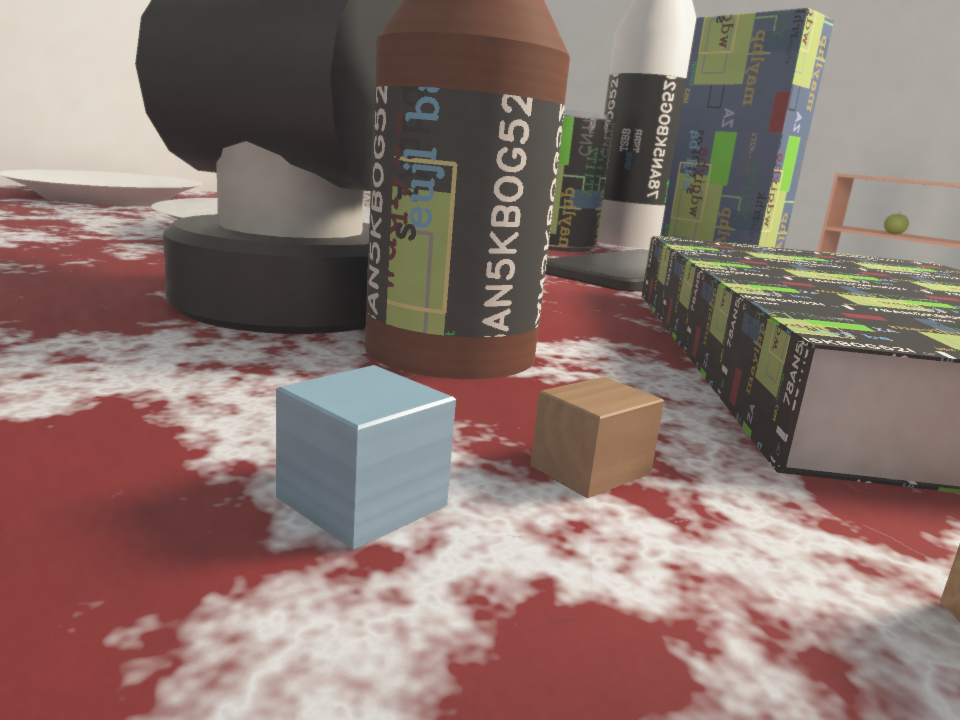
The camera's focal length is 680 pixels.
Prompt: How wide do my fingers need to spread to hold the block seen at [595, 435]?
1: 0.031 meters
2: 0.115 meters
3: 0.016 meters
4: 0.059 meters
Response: 1

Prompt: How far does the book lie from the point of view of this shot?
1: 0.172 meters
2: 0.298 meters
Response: 1

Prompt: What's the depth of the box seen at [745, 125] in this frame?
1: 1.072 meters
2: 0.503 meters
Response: 2

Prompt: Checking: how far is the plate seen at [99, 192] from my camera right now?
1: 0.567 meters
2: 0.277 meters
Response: 1

